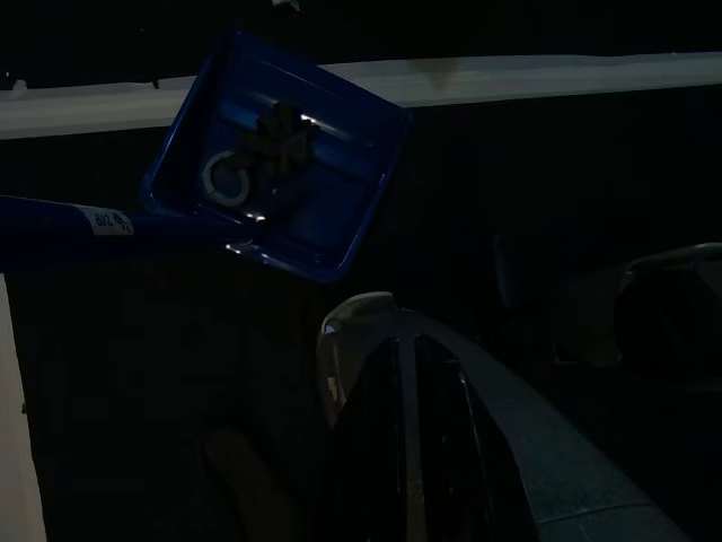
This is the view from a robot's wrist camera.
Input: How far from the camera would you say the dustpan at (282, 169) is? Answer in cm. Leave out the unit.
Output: 41
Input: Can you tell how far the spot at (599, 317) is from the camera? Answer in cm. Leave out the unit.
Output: 30
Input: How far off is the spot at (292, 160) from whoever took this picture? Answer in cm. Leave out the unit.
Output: 41
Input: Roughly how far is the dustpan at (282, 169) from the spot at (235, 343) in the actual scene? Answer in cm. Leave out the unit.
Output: 22
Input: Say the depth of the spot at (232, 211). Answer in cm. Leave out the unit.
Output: 46
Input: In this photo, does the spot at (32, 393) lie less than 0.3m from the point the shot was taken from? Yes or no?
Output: no
